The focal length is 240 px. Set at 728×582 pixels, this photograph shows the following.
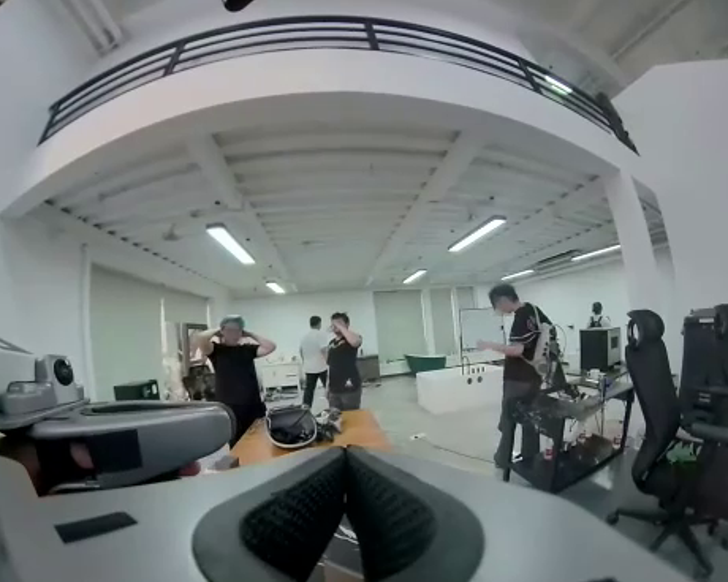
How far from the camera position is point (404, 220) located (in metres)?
3.285

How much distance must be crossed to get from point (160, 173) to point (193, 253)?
6.851 feet

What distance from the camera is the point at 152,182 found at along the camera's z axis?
1660 mm

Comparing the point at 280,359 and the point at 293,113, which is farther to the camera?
the point at 280,359

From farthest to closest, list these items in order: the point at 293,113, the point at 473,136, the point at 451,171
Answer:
the point at 451,171 > the point at 473,136 > the point at 293,113

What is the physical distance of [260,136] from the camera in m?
1.588

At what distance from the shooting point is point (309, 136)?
1698mm

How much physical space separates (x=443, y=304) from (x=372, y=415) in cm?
444.7

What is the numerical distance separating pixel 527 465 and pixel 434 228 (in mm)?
3242

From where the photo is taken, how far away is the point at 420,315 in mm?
5805

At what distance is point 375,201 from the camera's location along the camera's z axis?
281.8 centimetres

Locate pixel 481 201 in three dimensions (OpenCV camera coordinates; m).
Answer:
(1.504, -1.167, 2.907)

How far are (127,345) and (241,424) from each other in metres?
2.485

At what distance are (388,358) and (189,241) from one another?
185.70 inches

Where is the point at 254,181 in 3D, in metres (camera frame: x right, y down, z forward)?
(-1.025, -1.080, 2.097)

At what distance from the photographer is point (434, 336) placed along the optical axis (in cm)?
565.5

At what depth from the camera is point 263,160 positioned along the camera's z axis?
1.853m

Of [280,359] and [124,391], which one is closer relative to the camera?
[124,391]

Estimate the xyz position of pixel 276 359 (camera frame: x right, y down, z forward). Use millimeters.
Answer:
(-2127, 1643, 5378)

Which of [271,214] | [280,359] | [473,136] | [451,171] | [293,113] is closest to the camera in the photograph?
[293,113]

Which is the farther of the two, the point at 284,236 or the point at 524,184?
the point at 284,236

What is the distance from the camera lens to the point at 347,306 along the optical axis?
5.733 m

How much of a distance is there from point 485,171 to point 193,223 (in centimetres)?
335.1
